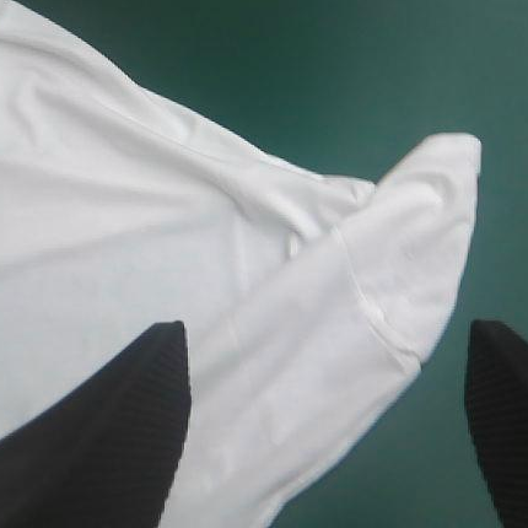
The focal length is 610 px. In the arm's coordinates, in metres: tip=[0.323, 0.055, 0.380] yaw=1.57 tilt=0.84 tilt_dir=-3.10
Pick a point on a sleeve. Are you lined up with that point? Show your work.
Sleeve: at (423, 235)
Where the gripper would land if lowered vertically: (337, 472)
Gap right in the image: about 0.067 m
Gap up in the image: about 0.167 m
Image right, in the arm's axes = (cos(yaw), sin(yaw)) = (cos(1.57), sin(1.57)) = (0.001, 1.000)
Image up, in the arm's axes = (-sin(yaw), cos(yaw)) = (-1.000, 0.001)
Move = gap right * image right + gap up * image up = 0.067 * (0.001, 1.000) + 0.167 * (-1.000, 0.001) = (-0.167, 0.067) m
New position = tip + move = (0.323, 0.055) + (-0.167, 0.067) = (0.156, 0.122) m
Distance to move = sqrt((-0.167)^2 + 0.067^2) = 0.180 m
Lined up (within 0.02 m)? 0.180 >= 0.02, so no
